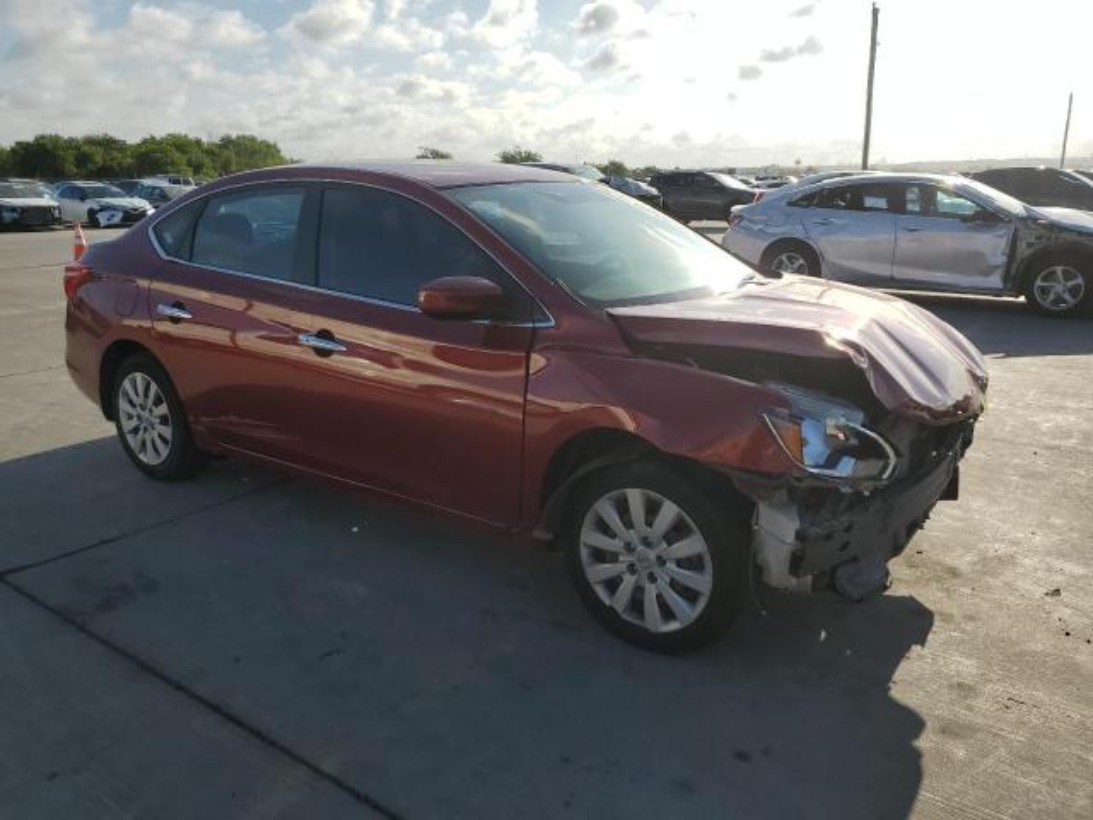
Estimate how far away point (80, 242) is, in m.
7.615
